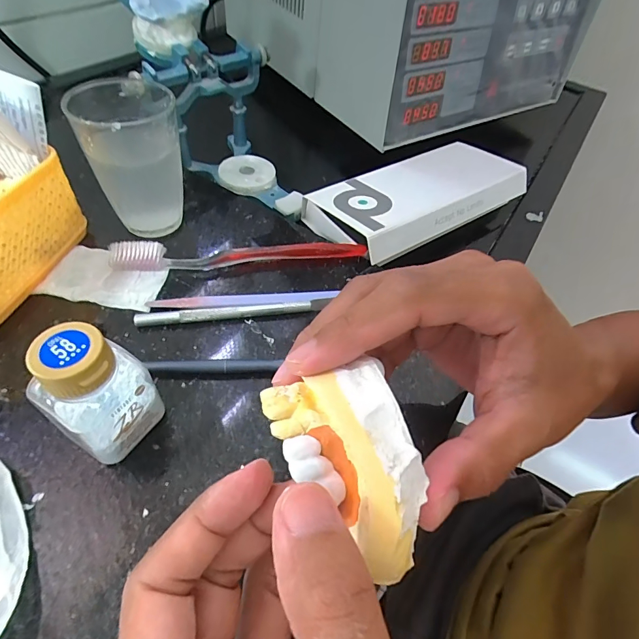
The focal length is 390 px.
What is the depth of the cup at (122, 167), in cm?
28.9
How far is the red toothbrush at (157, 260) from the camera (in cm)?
29.9
